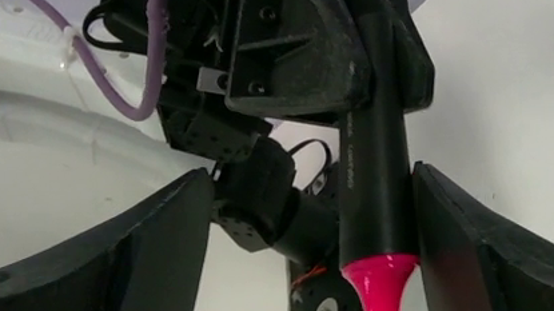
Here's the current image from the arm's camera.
How far back from the lens is the bright pink cap (millimetres)?
Answer:
Somewhere near 123 mm.
gripper to the bright pink cap: go left or go right?
Answer:
Easy: right.
Is the gripper more to the left than the marker near (378, 235) is? Return a boolean.
Answer:
True
